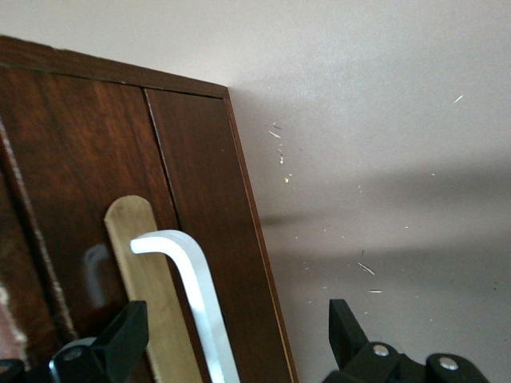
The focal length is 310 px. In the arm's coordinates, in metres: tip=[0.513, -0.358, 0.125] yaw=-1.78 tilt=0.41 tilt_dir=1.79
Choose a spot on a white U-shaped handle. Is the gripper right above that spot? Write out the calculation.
White U-shaped handle: at (192, 295)
Going straight down, the gripper lands at: (238, 311)
Gap right in the image ≈ -0.013 m
Gap up in the image ≈ 0.021 m
Image right, in the arm's axes = (cos(yaw), sin(yaw)) = (cos(-1.78), sin(-1.78)) = (-0.208, -0.978)
Image up, in the arm's axes = (-sin(yaw), cos(yaw)) = (0.978, -0.208)
Move = gap right * image right + gap up * image up = -0.013 * (-0.208, -0.978) + 0.021 * (0.978, -0.208) = (0.023, 0.008) m
Goal = tip + move = (0.513, -0.358) + (0.023, 0.008) = (0.536, -0.350) m
Distance to move = sqrt(0.023^2 + 0.008^2) = 0.024 m
Lined up (within 0.02 m)? 0.024 >= 0.02, so no
